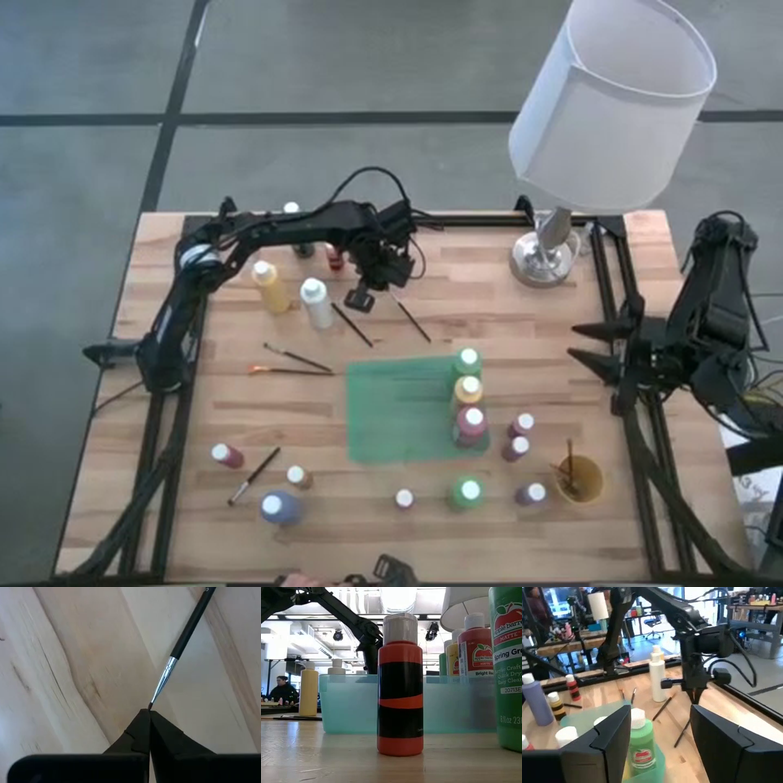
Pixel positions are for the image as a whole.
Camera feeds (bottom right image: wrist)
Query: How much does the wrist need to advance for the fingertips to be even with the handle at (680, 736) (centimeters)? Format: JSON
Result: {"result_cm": 27}
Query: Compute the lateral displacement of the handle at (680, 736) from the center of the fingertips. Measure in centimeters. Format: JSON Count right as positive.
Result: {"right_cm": 7}
